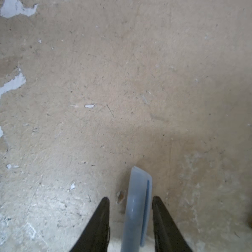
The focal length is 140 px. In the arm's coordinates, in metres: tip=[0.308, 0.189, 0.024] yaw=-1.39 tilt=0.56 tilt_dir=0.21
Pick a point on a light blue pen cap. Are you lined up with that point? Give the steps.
Light blue pen cap: pixel (136, 213)
Where the gripper would land: (127, 205)
Gap right in the image ≈ 0.006 m
Gap up in the image ≈ -0.005 m
Image right, in the arm's axes = (cos(yaw), sin(yaw)) = (cos(-1.39), sin(-1.39)) = (0.180, -0.984)
Image up, in the arm's axes = (-sin(yaw), cos(yaw)) = (0.984, 0.180)
Move = gap right * image right + gap up * image up = 0.006 * (0.180, -0.984) + (-0.005) * (0.984, 0.180) = (-0.004, -0.007) m
Goal = tip + move = (0.308, 0.189) + (-0.004, -0.007) = (0.304, 0.182) m
Distance to move = sqrt((-0.004)^2 + (-0.007)^2) = 0.008 m
Lined up (within 0.02 m)? 0.008 < 0.02, so yes
